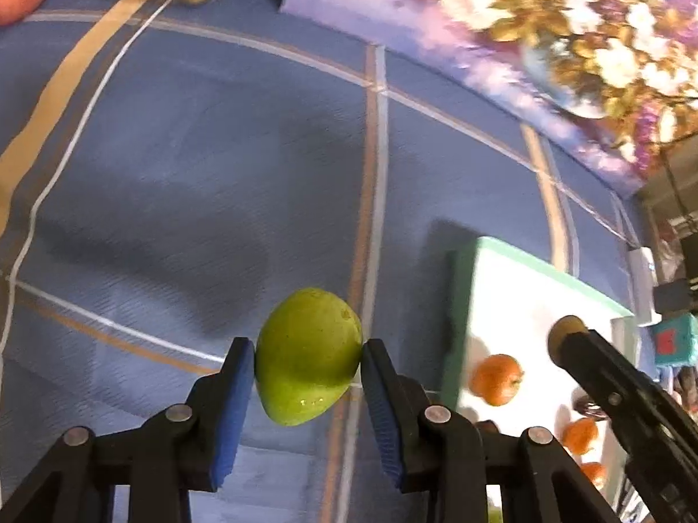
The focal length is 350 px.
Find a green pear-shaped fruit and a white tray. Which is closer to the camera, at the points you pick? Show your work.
Green pear-shaped fruit: at (309, 355), depth ≈ 11.2 cm
White tray: at (461, 310), depth ≈ 19.8 cm
Compare the depths: 11.2 < 19.8
Answer: green pear-shaped fruit
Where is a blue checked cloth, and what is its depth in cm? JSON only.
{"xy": [126, 195], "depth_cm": 17.4}
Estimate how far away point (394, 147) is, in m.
0.24
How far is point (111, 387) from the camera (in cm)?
14.5
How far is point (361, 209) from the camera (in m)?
0.21
